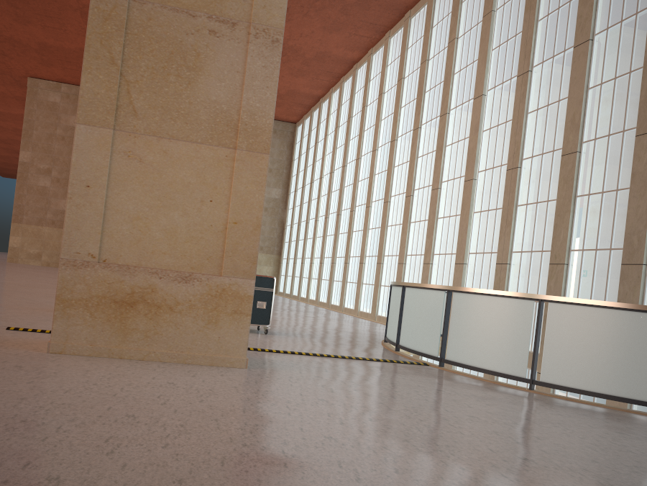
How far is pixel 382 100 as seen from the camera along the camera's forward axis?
39.5 m

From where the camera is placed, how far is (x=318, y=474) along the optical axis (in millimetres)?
5068

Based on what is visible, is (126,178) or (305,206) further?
(305,206)

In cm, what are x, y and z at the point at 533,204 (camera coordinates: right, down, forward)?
(723, -133, 2217)

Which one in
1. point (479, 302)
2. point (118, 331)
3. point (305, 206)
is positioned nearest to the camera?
point (118, 331)

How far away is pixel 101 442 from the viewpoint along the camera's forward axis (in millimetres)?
5237

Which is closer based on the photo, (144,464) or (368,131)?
(144,464)

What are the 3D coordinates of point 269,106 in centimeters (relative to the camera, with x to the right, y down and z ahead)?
(-88, -222, 1054)

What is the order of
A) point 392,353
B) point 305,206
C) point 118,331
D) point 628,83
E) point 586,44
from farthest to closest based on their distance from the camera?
point 305,206, point 586,44, point 628,83, point 392,353, point 118,331

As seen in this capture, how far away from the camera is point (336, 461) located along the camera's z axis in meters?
5.48

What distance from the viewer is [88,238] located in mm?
9750

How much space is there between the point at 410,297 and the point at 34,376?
9.59 meters

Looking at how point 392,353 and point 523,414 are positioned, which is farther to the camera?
point 392,353

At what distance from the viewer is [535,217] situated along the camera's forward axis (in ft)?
71.8

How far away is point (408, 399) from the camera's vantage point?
29.8 ft

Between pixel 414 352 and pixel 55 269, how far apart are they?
4560 cm

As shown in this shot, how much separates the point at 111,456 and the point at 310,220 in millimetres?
49951

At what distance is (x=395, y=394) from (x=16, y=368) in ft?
17.2

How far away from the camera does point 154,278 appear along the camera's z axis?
9978 mm

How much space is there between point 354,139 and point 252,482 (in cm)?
4138

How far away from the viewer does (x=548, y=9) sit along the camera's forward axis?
23.0 metres

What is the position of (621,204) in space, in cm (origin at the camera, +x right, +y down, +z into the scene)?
(831, -107, 1797)

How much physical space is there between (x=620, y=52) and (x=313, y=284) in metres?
34.6
